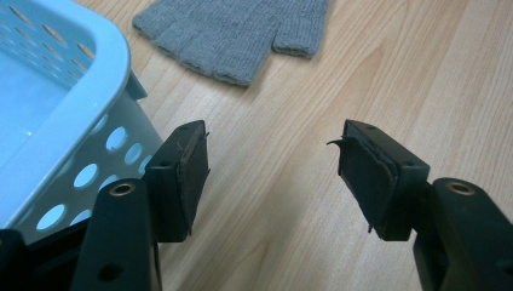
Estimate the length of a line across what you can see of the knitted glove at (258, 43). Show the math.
Actual size ≈ 10.4 cm
Endpoints: (154, 43), (318, 43)
Size in pixels = 318 − 154 = 164 px
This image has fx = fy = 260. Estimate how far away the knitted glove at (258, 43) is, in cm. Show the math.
Depth = focal length × actual size / size in pixels = 260 × 10.4 / 164 = 16.5 cm
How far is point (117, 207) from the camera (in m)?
0.064
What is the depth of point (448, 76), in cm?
16.7
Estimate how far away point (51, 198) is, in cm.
7.6
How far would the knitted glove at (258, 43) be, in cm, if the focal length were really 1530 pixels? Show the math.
Depth = focal length × actual size / size in pixels = 1530 × 10.4 / 164 = 97.0 cm
